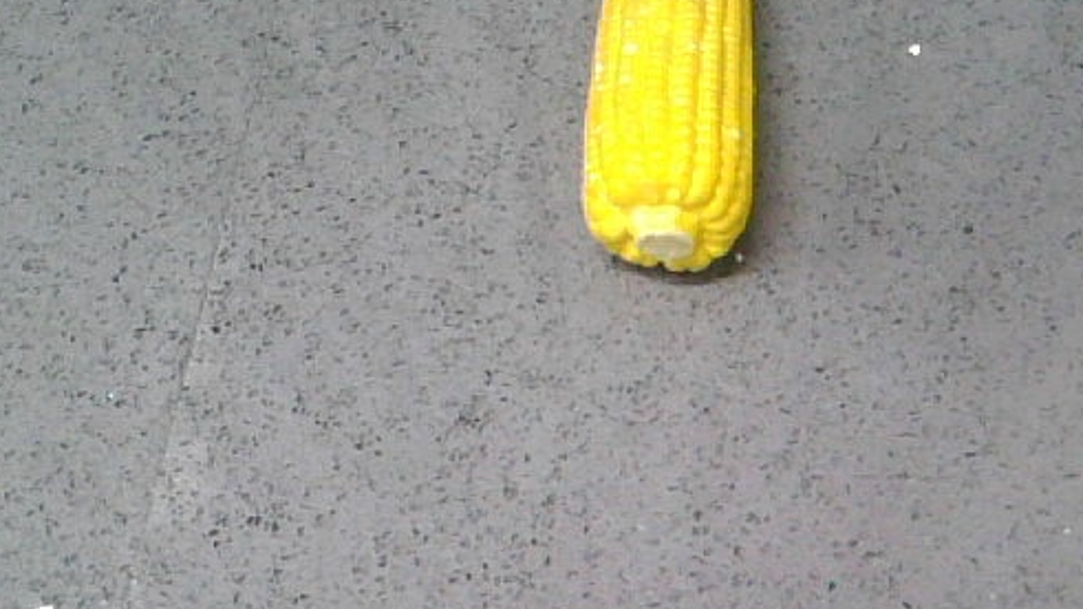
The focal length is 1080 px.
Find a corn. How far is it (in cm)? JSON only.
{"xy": [667, 197], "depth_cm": 30.7}
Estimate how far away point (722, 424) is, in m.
0.315
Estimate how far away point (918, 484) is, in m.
0.306
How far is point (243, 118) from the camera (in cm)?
36.6
